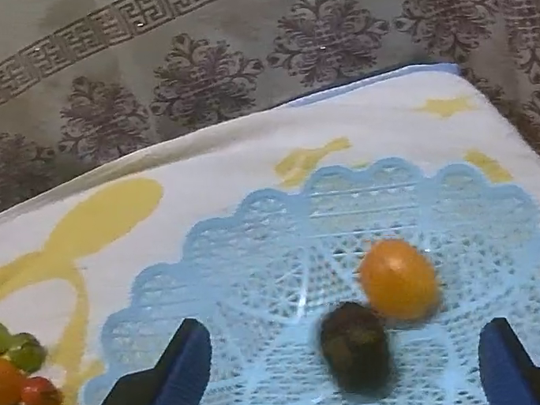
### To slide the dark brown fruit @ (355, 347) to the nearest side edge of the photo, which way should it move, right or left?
Right

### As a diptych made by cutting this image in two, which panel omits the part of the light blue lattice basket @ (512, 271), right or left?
Left

